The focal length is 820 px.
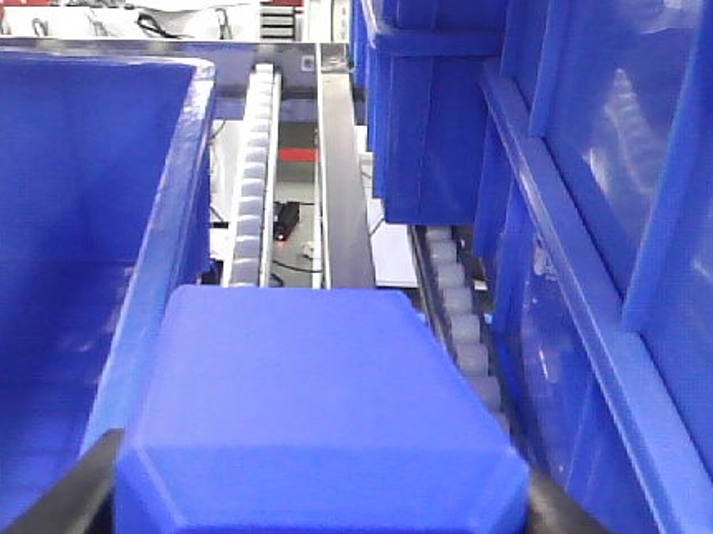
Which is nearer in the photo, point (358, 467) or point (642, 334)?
point (358, 467)

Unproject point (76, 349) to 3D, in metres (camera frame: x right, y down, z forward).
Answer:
(-0.197, 0.059, 0.568)

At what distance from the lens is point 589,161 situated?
1.414 ft

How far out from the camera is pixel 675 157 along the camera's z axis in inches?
12.17

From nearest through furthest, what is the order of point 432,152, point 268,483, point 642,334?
point 268,483 → point 642,334 → point 432,152

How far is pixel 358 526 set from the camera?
0.078 metres

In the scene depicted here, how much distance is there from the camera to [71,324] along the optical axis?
0.591 meters

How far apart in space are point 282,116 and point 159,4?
892mm

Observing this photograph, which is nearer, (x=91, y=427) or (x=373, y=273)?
(x=91, y=427)

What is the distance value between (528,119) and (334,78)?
49.0 centimetres

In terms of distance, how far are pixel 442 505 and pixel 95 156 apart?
0.580 meters

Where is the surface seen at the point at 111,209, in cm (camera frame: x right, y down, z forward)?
(-19.3, -4.6, 63.9)

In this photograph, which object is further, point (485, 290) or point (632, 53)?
point (485, 290)

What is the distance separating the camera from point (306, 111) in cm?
109.5

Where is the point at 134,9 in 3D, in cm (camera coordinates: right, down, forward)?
(-48.4, -56.4, 178.7)

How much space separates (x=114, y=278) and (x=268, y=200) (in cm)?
17.8

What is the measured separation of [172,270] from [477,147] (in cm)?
37.6

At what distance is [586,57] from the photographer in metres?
0.438

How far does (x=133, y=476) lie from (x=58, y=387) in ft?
1.600

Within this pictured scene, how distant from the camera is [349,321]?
0.139m

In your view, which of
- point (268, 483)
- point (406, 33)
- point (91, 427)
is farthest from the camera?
point (406, 33)

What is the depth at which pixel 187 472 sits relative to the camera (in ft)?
0.272

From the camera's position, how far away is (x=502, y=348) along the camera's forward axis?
58.9cm
